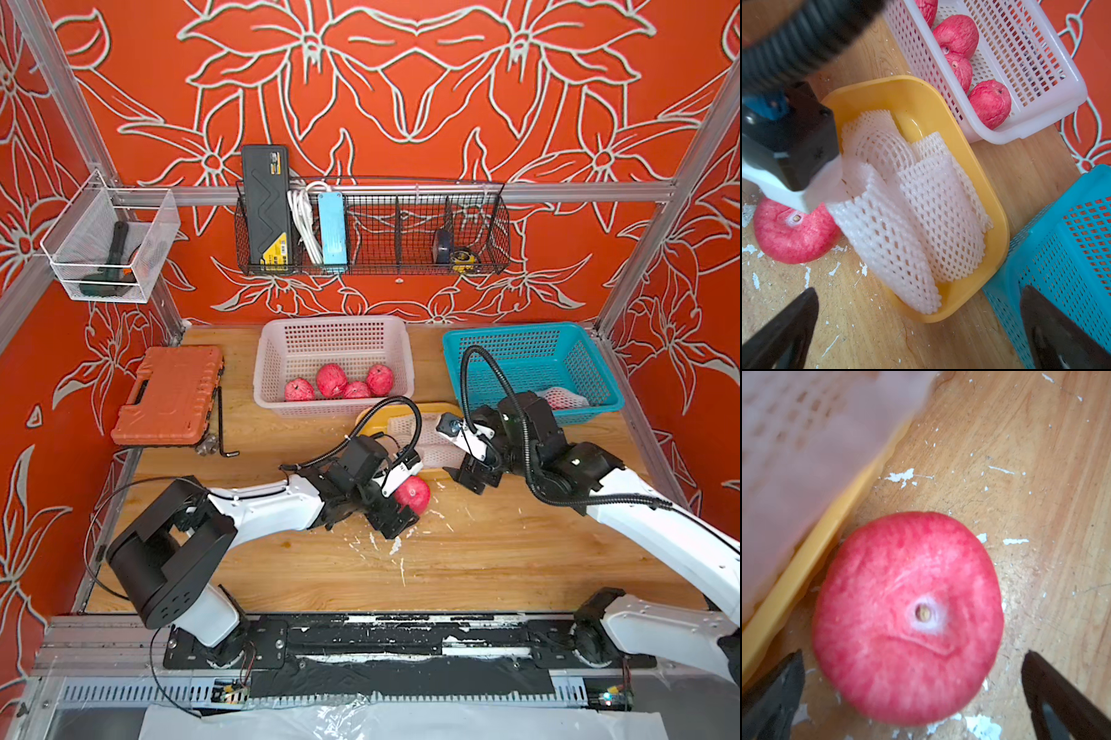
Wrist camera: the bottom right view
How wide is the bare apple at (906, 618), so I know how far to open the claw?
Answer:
I'd estimate 6.1 cm.
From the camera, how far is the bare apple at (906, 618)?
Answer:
The bare apple at (906, 618) sits about 7.6 cm away.
